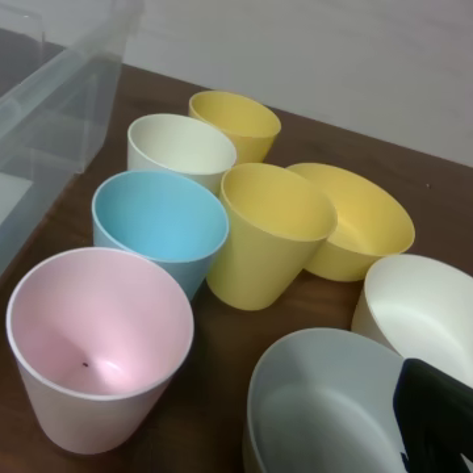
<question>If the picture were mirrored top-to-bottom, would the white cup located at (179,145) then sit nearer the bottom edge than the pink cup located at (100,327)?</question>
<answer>yes</answer>
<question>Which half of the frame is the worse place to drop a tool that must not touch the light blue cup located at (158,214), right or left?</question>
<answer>left</answer>
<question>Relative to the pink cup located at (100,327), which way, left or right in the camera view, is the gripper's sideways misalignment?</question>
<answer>right</answer>
